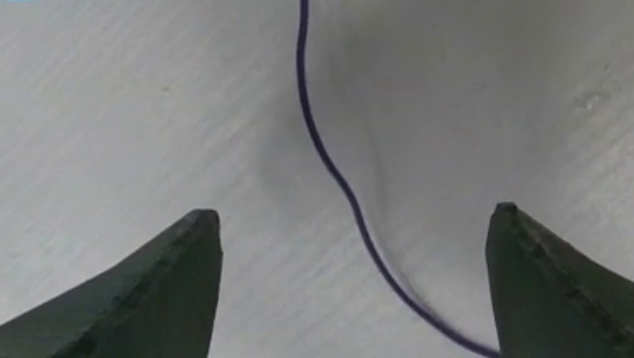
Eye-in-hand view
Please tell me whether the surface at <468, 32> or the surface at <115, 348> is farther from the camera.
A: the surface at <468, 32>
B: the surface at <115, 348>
A
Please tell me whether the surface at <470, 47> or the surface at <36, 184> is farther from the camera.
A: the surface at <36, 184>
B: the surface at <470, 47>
A
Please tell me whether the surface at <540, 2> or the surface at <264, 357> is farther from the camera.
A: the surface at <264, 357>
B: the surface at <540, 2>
A
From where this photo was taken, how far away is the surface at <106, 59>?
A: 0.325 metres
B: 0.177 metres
B
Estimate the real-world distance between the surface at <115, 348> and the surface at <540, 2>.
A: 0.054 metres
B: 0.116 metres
B
